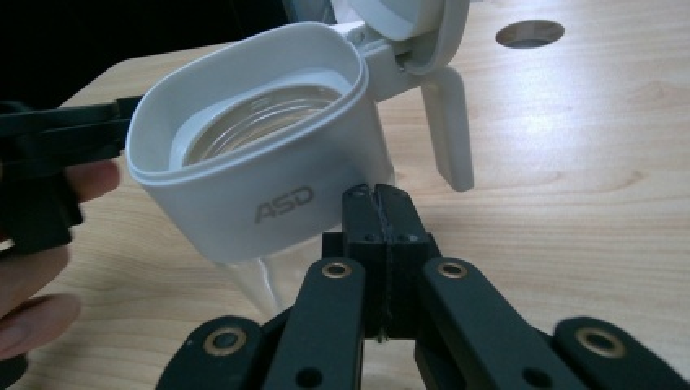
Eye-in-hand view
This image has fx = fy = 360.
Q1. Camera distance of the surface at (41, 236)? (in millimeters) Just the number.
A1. 134

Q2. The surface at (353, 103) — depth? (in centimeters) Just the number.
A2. 9

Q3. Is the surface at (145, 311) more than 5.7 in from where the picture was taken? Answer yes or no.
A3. Yes

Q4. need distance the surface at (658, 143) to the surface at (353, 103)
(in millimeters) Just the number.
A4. 183

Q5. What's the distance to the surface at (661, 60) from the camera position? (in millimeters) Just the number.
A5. 221

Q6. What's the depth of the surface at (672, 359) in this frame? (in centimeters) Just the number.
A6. 12

